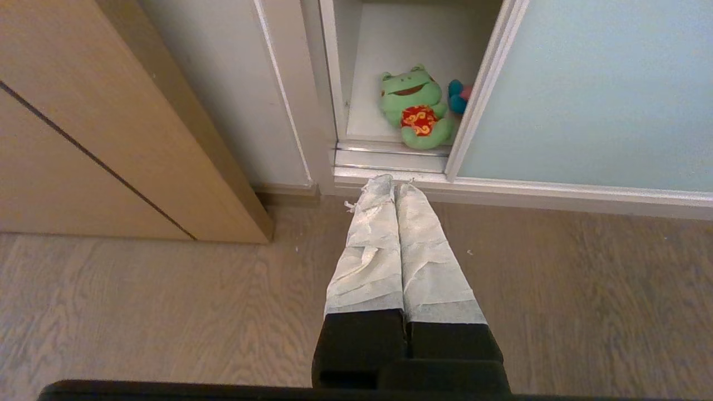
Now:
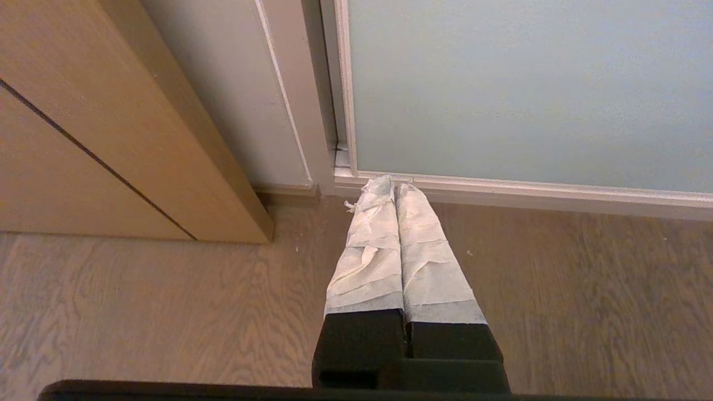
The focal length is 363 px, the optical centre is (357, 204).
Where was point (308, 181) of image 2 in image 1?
[308, 181]
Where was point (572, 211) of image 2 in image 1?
[572, 210]
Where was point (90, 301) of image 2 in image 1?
[90, 301]
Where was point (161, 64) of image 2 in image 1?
[159, 65]
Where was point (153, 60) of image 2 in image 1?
[151, 61]
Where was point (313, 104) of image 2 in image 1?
[313, 104]
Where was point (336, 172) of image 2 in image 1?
[336, 172]
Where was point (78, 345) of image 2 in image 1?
[79, 345]
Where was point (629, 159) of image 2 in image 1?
[630, 158]
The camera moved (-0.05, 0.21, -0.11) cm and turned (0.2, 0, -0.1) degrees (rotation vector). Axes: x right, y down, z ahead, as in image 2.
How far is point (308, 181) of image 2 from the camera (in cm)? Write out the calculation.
Same point in image 1: (308, 181)
Lens distortion: small
With the camera's turn undone = (308, 181) rotated by (-0.2, 0, 0.1) degrees = (308, 182)
Disparity in y = 182 - 181 = 1 px, too small to triangulate
Estimated depth ≈ 73.2 cm
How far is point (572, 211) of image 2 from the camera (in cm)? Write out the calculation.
Same point in image 1: (572, 210)
Lens distortion: small
With the camera's turn undone = (572, 210) rotated by (-0.2, 0, 0.1) degrees = (572, 212)
Disparity in y = 212 - 211 = 1 px, too small to triangulate
Estimated depth ≈ 78.4 cm
